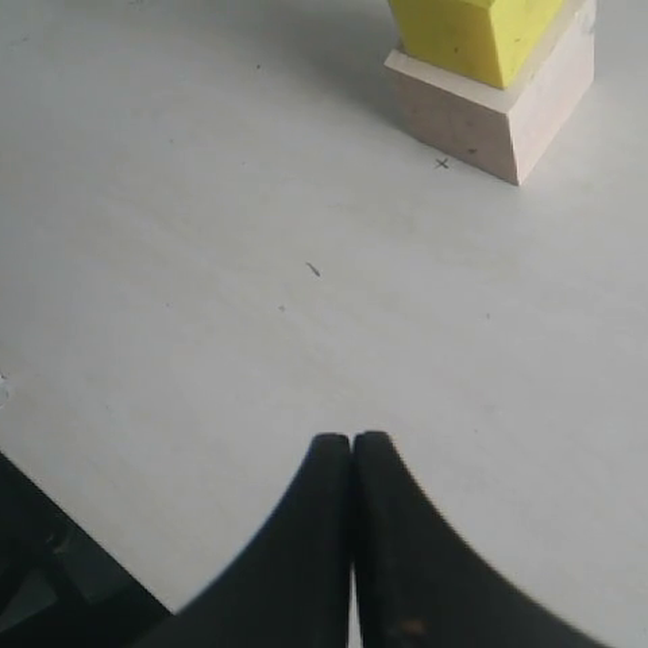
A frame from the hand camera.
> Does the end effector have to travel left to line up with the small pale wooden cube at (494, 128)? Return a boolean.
False
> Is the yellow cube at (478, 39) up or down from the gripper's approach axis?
Up.
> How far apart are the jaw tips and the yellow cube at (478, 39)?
25.4 cm.
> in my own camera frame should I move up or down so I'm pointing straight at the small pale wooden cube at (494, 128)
Up.
